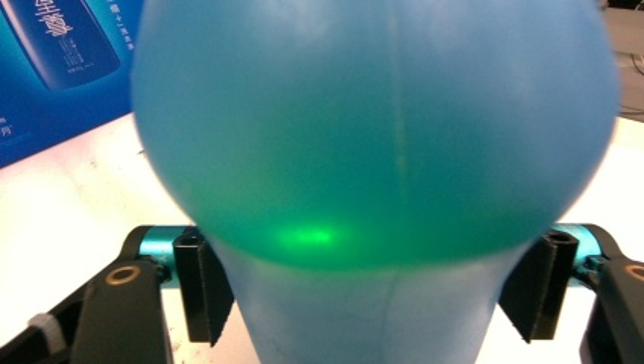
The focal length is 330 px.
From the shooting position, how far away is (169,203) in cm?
23.8

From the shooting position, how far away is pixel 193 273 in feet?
0.241

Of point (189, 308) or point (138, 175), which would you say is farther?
point (138, 175)

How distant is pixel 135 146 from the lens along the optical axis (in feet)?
0.961

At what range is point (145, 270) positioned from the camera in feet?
0.210

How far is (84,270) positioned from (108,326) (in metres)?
0.185

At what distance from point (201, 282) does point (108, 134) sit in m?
0.302

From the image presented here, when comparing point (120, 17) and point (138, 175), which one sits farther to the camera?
point (120, 17)

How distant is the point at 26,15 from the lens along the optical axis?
0.271 meters

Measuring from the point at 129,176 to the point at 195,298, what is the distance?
228mm

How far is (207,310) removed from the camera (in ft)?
0.247

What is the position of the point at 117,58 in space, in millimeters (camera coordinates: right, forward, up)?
(-203, 328, 125)

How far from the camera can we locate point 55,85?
0.299 metres

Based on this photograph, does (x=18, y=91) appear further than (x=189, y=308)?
Yes

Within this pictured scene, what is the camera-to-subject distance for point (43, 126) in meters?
0.302

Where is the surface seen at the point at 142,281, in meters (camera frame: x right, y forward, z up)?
(-0.033, 0.061, -0.018)

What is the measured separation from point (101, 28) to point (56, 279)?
0.790 ft

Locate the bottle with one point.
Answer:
[372,128]
